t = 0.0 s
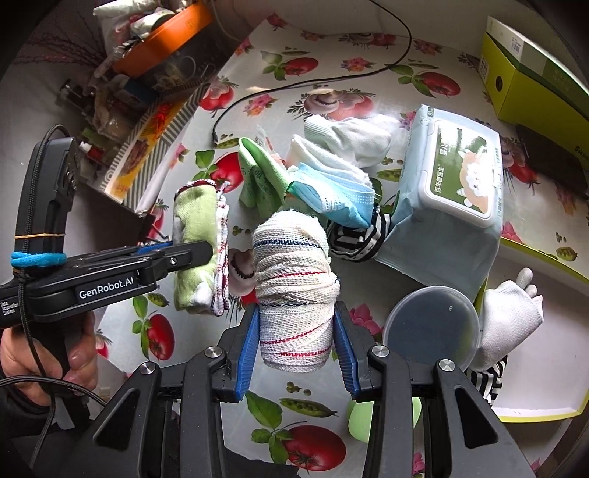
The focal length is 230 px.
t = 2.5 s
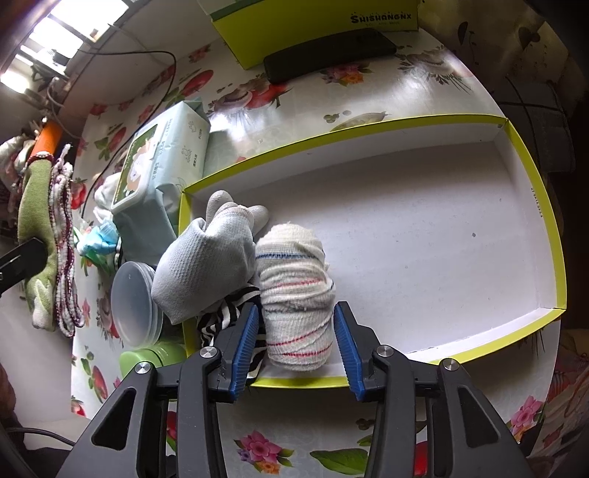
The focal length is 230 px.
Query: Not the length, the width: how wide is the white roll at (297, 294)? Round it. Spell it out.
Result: Four centimetres.
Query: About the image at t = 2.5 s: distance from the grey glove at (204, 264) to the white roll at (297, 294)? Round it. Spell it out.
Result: Six centimetres.
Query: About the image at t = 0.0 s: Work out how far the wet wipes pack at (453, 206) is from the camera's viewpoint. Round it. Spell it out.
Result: Twelve centimetres.
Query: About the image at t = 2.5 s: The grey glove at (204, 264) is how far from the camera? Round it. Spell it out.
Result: Twelve centimetres.
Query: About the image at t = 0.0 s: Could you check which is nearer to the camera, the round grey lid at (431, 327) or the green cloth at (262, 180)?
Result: The round grey lid.
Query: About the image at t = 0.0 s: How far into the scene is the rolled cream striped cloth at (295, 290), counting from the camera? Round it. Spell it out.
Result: Ten centimetres.
